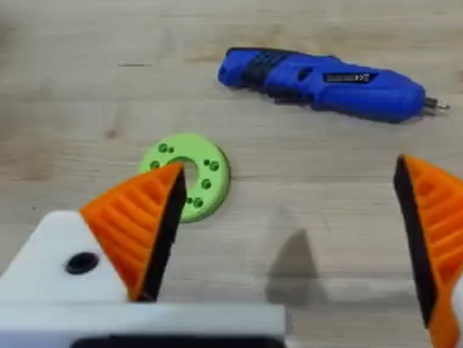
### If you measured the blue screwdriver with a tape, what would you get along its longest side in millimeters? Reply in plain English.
Approximately 231 mm.

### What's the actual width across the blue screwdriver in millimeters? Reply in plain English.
Somewhere near 50 mm.

